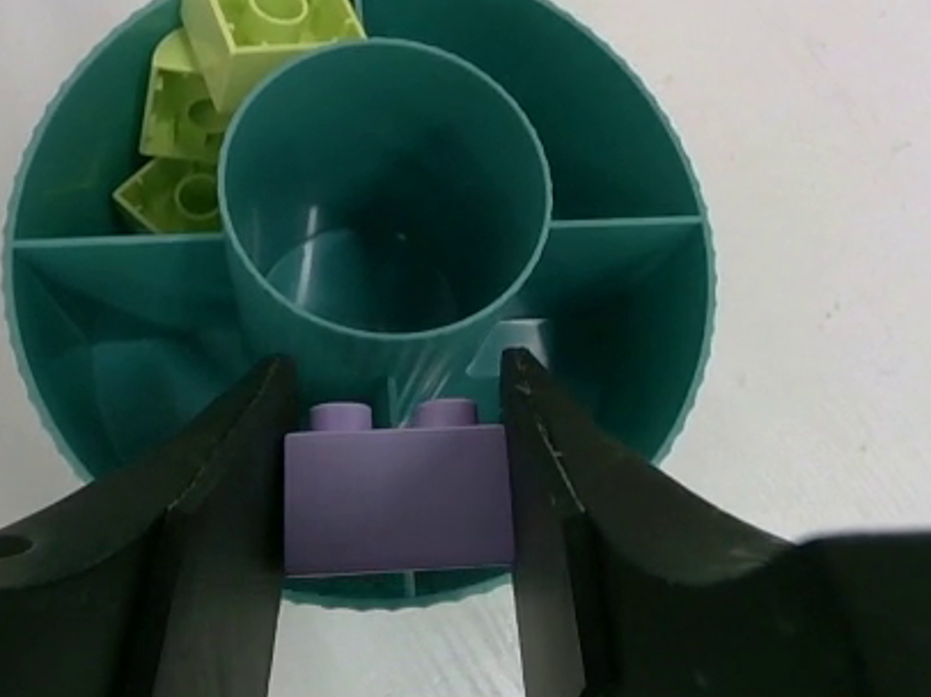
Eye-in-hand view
**Is the purple lego seen at <390, 498> sitting left or right of the round teal dish seen at <124, 317> in the photo?**
right

**Horizontal direction for moving the round teal dish seen at <124, 317> to the central cup? (left/right)**
right

**Answer farther or closer: relative to the camera, which way must the round teal dish seen at <124, 317> move to reach the purple lego seen at <390, 498>?**
closer

**Regarding the picture, is the purple lego seen at <390, 498> down or up from the round teal dish seen at <124, 317>?**
down

